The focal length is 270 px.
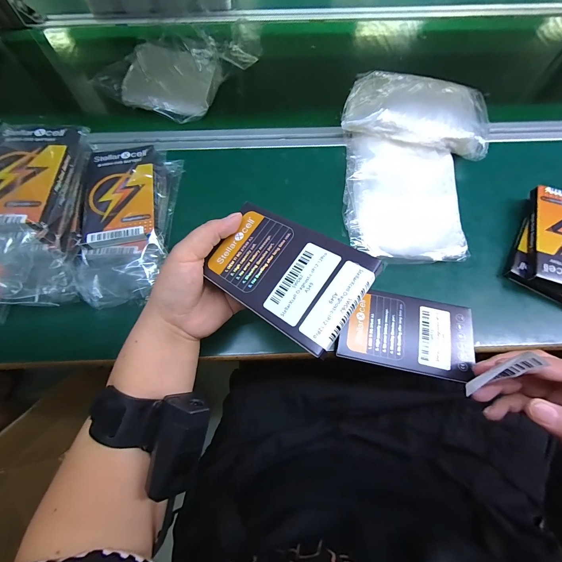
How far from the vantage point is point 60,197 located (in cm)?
28.4

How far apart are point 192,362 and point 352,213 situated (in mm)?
251

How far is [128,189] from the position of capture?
316 millimetres

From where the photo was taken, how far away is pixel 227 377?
43.3cm

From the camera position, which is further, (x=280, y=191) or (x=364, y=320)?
(x=280, y=191)

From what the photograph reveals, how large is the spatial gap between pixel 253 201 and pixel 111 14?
0.581 m

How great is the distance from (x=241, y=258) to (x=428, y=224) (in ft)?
0.796

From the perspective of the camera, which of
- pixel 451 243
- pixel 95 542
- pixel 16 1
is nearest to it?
pixel 95 542

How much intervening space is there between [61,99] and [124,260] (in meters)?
0.735

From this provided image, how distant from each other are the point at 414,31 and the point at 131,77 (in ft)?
1.694

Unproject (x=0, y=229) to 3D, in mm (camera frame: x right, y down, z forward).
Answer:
(-266, -49, 256)

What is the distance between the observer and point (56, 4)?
0.685m

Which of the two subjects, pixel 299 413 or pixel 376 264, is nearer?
pixel 376 264

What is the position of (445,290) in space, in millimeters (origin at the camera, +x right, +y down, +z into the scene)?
(188, 11, 309)

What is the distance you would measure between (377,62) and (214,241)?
52.0cm

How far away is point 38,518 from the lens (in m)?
0.184

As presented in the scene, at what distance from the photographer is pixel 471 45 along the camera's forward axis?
22.42 inches

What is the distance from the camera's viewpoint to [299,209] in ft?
1.184

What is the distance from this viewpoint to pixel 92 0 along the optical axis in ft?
1.787

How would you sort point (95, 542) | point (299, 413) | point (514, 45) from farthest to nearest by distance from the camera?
point (514, 45), point (299, 413), point (95, 542)

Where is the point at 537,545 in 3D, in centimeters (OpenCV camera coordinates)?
(26.6, 27.4, 28.0)

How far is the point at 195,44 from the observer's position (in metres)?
0.414

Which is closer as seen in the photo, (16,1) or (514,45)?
(16,1)
